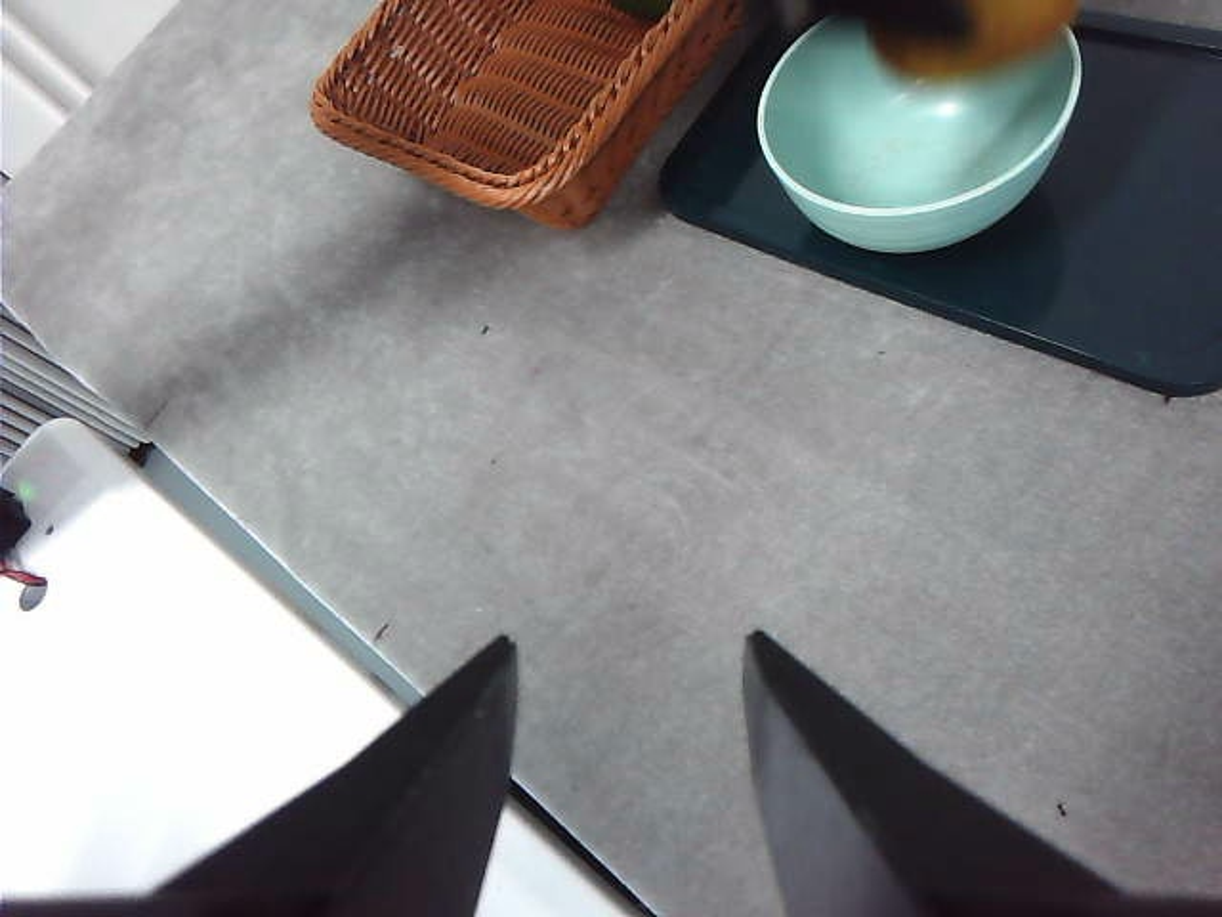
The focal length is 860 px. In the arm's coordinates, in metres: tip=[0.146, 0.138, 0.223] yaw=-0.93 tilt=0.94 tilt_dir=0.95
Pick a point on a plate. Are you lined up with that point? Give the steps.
Plate: at (1127, 249)
Spot straight below the gripper: (856, 826)
Error right in the image ≈ 0.131 m
Error up in the image ≈ 0.204 m
Image right, in the arm's axes = (cos(yaw), sin(yaw)) = (cos(-0.93), sin(-0.93)) = (0.598, -0.802)
Image up, in the arm's axes = (-sin(yaw), cos(yaw)) = (0.802, 0.598)
Move = error right × image right + error up × image up = 0.131 × (0.598, -0.802) + 0.204 × (0.802, 0.598) = (0.242, 0.017) m
New position = tip + move = (0.146, 0.138) + (0.242, 0.017) = (0.388, 0.155) m
Distance to move = √(0.242² + 0.017²) = 0.243 m
Lined up (within 0.02 m)? 0.243 ≥ 0.02, so no
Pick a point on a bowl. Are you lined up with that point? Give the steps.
Bowl: at (917, 144)
Spot straight below the gripper: (856, 826)
Error right in the image ≈ 0.064 m
Error up in the image ≈ 0.280 m
Image right, in the arm's axes = (cos(yaw), sin(yaw)) = (cos(-0.93), sin(-0.93)) = (0.598, -0.802)
Image up, in the arm's axes = (-sin(yaw), cos(yaw)) = (0.802, 0.598)
Move = error right × image right + error up × image up = 0.064 × (0.598, -0.802) + 0.280 × (0.802, 0.598) = (0.263, 0.116) m
New position = tip + move = (0.146, 0.138) + (0.263, 0.116) = (0.409, 0.254) m
Distance to move = √(0.263² + 0.116²) = 0.287 m
Lined up (within 0.02 m)? 0.287 ≥ 0.02, so no
